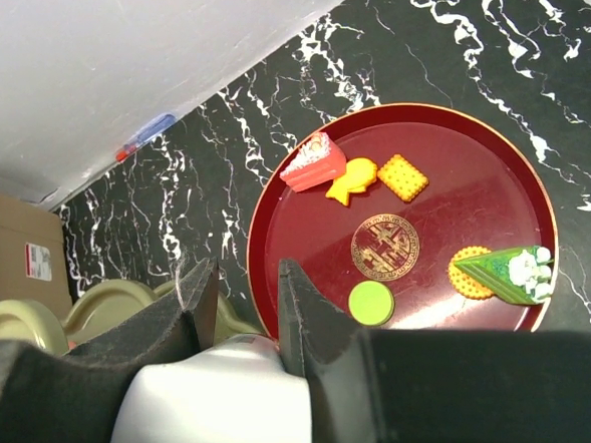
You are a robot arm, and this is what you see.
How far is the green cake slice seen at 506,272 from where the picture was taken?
360 mm.

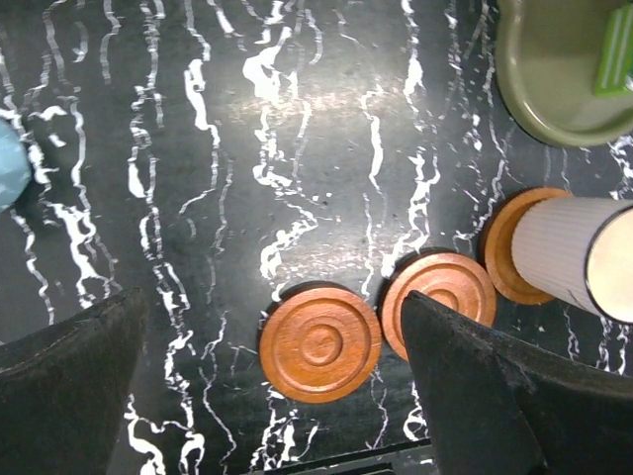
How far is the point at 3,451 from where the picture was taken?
67 mm.

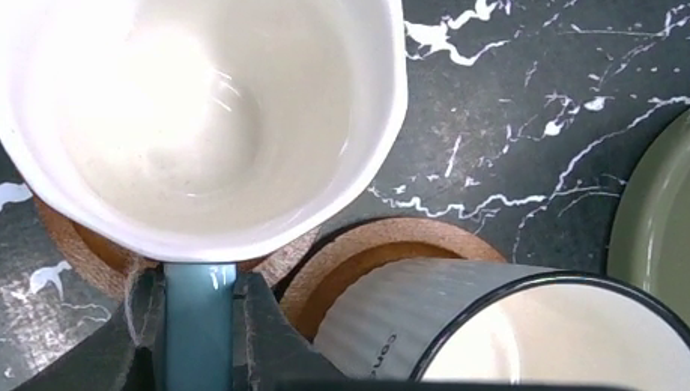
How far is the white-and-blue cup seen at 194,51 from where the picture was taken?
144 mm.

